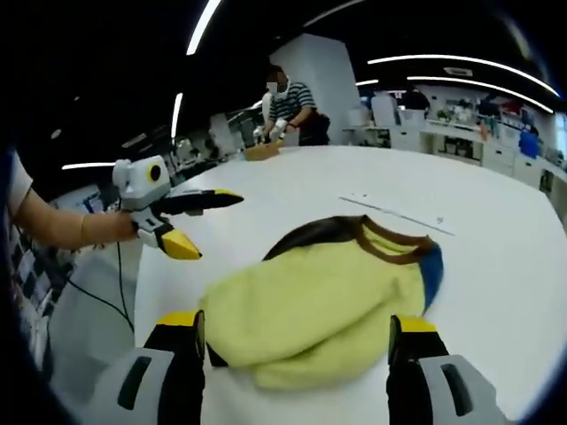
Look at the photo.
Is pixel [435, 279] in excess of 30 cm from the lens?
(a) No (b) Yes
a

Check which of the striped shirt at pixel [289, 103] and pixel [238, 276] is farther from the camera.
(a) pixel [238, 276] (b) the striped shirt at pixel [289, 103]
b

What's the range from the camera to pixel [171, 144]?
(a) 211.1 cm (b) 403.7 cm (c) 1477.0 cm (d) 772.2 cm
b

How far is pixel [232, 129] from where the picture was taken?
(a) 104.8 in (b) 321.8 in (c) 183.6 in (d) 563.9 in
c

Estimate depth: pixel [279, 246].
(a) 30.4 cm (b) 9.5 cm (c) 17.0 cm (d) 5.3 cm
a

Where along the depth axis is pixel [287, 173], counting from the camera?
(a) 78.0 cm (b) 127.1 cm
a

